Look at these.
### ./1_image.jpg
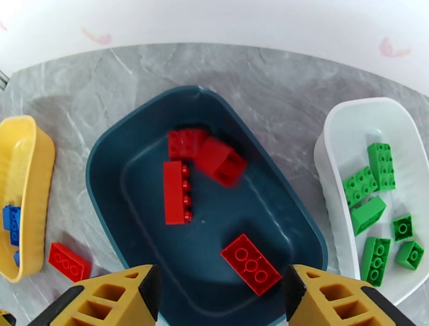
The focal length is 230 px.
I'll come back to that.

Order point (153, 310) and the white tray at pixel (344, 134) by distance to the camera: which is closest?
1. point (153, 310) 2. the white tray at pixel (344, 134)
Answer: 1
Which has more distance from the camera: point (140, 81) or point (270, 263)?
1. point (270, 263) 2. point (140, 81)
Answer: 2
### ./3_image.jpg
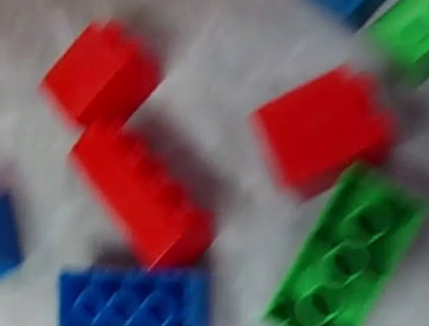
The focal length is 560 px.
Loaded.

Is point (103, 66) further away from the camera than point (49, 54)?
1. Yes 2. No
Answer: 2
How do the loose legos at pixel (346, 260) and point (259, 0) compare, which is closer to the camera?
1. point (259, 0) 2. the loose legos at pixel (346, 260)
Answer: 2
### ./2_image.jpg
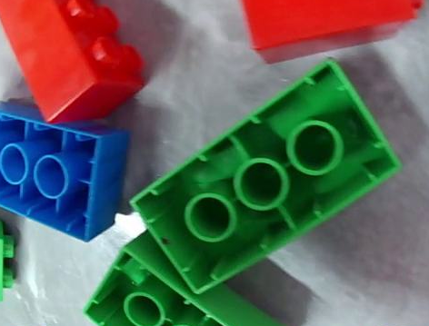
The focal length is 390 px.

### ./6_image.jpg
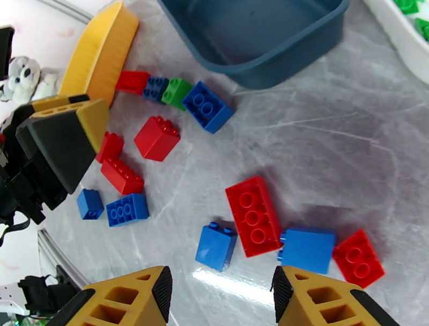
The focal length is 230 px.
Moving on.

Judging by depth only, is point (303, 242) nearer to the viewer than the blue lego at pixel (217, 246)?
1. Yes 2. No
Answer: 1
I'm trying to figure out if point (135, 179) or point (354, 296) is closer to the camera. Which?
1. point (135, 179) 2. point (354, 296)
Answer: 2
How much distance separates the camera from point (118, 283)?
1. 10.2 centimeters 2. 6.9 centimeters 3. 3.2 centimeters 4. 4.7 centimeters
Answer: 2
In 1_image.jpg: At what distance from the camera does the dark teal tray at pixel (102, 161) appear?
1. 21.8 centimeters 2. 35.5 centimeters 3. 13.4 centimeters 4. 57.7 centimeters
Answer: 1
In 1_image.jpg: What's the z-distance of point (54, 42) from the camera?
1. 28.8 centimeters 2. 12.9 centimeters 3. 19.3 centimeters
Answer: 1
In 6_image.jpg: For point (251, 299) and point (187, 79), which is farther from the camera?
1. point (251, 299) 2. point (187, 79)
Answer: 2
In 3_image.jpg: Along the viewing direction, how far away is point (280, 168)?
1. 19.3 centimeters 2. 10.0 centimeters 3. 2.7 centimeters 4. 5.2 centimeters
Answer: 1
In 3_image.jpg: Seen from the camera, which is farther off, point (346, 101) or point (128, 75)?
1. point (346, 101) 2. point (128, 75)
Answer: 2
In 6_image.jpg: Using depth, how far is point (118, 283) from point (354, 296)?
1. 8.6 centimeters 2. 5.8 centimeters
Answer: 1
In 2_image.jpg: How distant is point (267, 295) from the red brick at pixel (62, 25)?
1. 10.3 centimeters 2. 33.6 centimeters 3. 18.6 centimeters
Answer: 1
